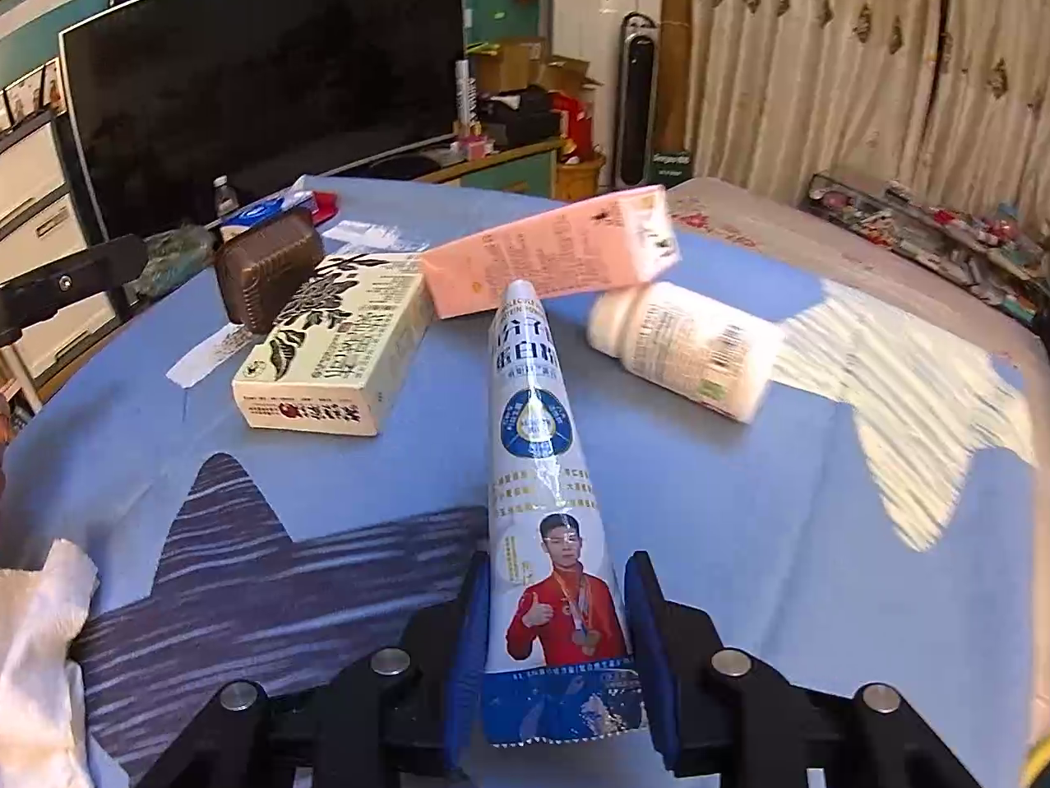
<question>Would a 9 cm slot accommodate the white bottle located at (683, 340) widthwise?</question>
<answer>yes</answer>
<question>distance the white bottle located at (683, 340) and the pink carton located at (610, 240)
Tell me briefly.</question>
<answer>roughly 5.2 cm</answer>
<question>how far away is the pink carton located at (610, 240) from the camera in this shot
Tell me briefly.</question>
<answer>Close to 19.4 cm.</answer>
